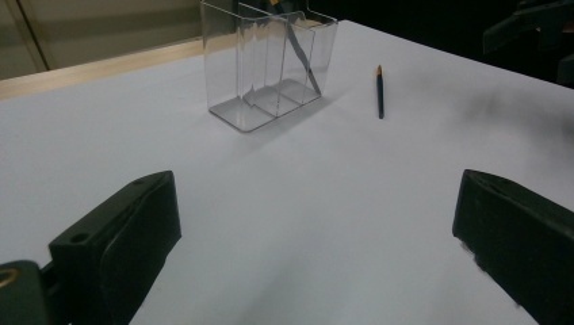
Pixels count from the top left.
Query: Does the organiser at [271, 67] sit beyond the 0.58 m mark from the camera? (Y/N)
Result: N
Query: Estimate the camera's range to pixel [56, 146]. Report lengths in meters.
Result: roughly 0.231 m
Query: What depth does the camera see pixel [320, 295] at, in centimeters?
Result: roughly 16.4 cm
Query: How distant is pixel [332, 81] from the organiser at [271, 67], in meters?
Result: roughly 0.152 m
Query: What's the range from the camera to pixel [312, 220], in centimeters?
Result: roughly 20.4 cm
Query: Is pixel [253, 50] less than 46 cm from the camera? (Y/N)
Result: Y
